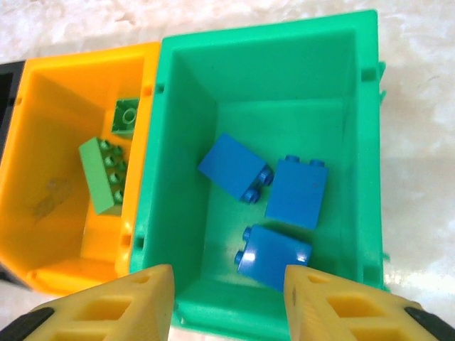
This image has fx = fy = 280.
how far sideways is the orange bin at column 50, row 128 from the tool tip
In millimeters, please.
142 millimeters left
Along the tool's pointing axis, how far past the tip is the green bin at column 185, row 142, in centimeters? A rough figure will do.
11 centimeters
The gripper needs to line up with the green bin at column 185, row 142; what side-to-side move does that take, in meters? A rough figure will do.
0.03 meters left
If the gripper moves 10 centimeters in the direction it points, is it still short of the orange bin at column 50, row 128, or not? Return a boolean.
True
